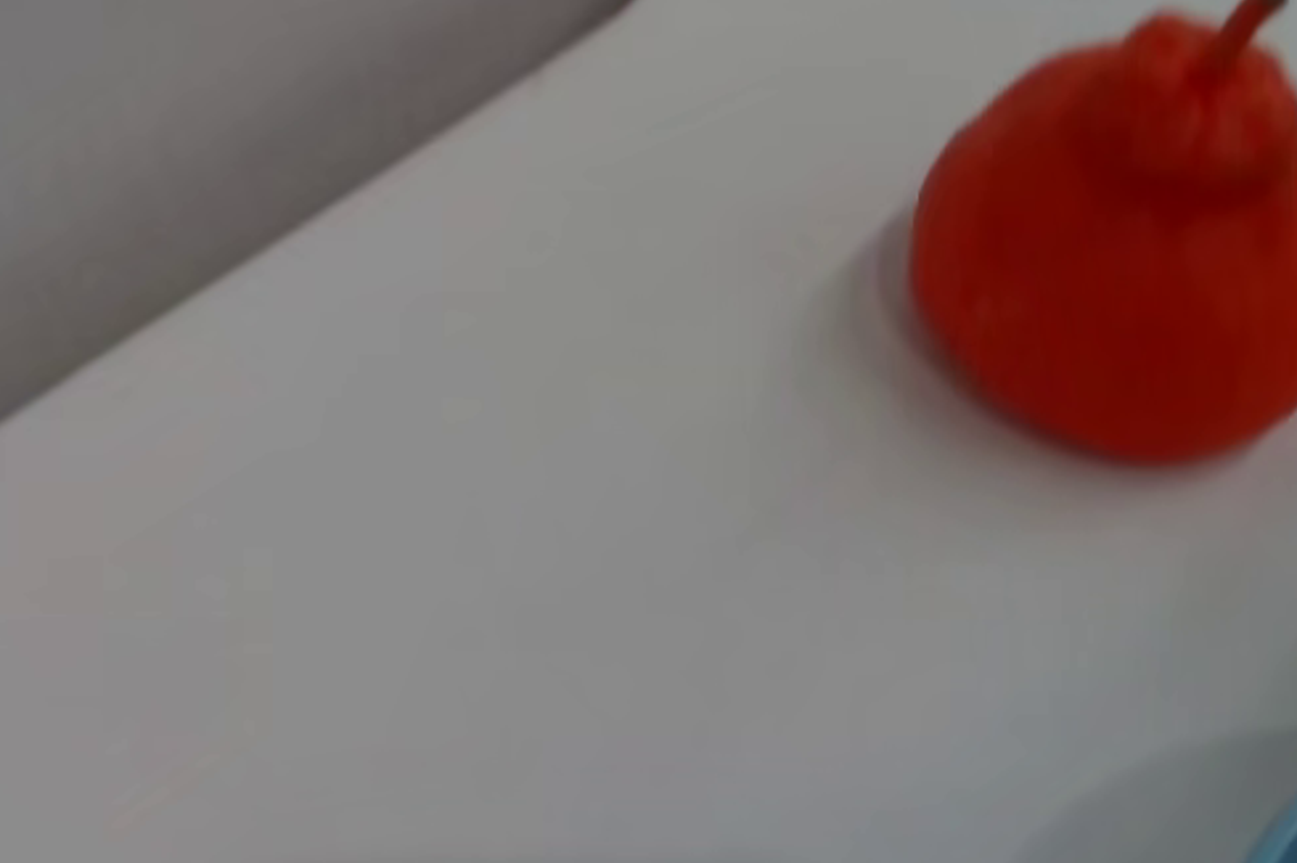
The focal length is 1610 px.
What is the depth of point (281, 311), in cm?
33.5
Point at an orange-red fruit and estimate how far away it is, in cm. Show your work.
Position in the image: (1131, 242)
Edges: (1071, 52), (1192, 455)
Apparent span = √((1192 - 1071)² + (455 - 52)²) = 421 px
Real span ≈ 8.0 cm
Distance = focal length × real span / apparent span = 1610 × 8.0 / 421 = 30.6 cm
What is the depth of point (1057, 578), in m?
0.30
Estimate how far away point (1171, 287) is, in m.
0.29
